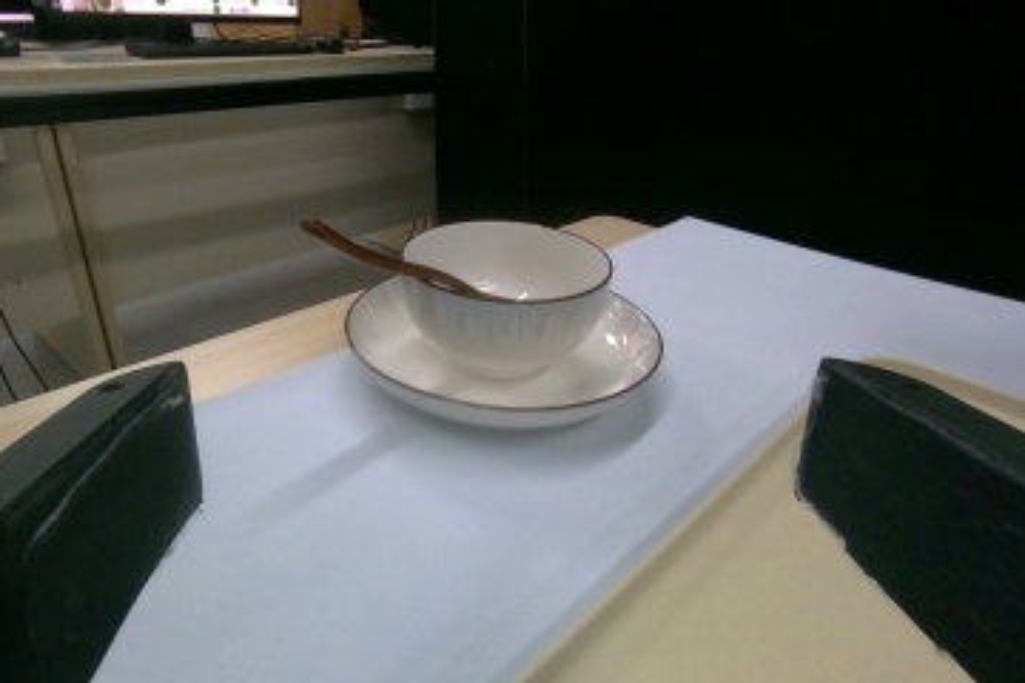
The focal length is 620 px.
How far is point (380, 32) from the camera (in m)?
2.07
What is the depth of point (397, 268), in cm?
28.6
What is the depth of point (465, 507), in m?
0.27
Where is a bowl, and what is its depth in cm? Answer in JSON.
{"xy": [525, 263], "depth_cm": 38.2}
